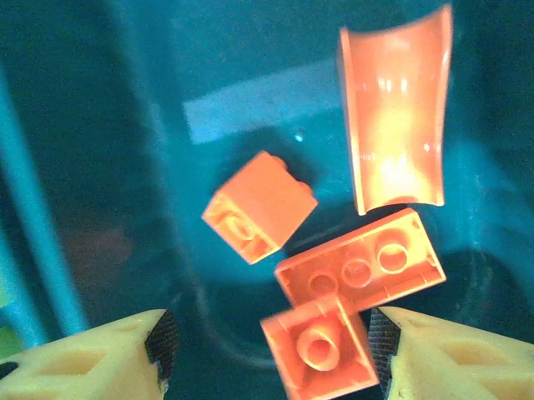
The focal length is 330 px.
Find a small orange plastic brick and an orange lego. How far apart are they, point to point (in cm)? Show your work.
Small orange plastic brick: at (259, 208), depth ≈ 12.4 cm
Orange lego: at (394, 70), depth ≈ 10.4 cm
Difference in the image plane ≈ 6.3 cm
Depth difference = 12.4 - 10.4 = 2.0 cm
Total distance = sqrt(difference in the image plane^2 + depth difference^2) = sqrt(6.3^2 + 2.0^2) = 6.6 cm
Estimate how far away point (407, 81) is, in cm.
10.5
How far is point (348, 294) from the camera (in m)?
0.14
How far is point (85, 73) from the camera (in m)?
0.12
